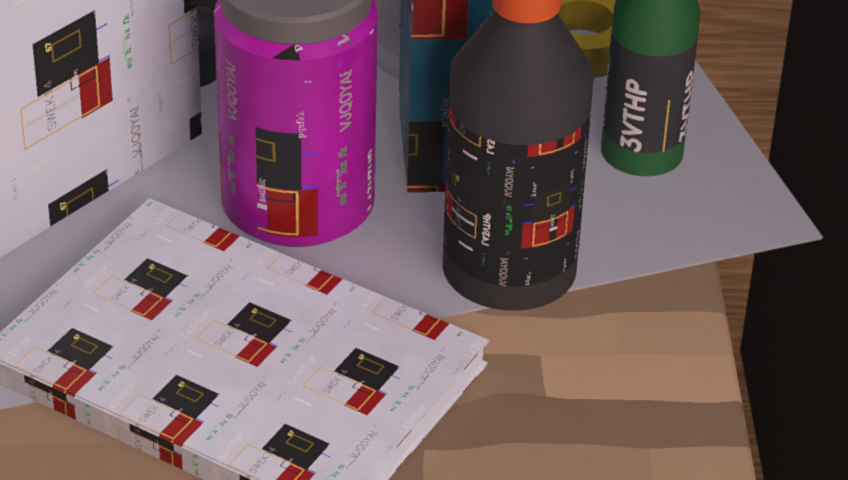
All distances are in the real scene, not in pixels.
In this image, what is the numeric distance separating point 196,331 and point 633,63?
0.830ft

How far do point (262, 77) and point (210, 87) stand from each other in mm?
171

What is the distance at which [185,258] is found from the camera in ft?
3.66

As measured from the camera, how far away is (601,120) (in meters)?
1.23

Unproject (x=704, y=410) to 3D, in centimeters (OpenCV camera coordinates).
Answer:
(12.6, 7.7, 107.0)

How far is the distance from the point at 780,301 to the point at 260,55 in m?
1.24

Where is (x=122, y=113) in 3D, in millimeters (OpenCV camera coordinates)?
(-146, -61, 1156)

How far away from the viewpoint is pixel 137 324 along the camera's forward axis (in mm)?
1080

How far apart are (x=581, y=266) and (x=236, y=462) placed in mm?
217

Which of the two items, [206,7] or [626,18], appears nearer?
[626,18]

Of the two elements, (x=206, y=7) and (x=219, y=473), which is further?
(x=206, y=7)

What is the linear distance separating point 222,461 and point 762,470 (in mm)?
1380

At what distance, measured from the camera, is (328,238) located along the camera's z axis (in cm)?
114.1

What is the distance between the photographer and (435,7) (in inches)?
43.72

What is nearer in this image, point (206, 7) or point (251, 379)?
point (251, 379)

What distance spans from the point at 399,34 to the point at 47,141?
208 millimetres

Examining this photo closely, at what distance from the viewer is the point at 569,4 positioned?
1.28 meters

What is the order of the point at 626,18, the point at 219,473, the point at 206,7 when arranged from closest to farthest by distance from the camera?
the point at 219,473
the point at 626,18
the point at 206,7

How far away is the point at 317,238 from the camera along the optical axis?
1.14m

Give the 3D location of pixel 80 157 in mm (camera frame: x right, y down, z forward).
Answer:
(-165, -40, 1147)

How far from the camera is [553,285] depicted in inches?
43.89

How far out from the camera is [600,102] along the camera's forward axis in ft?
4.08

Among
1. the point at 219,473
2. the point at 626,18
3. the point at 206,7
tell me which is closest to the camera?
the point at 219,473
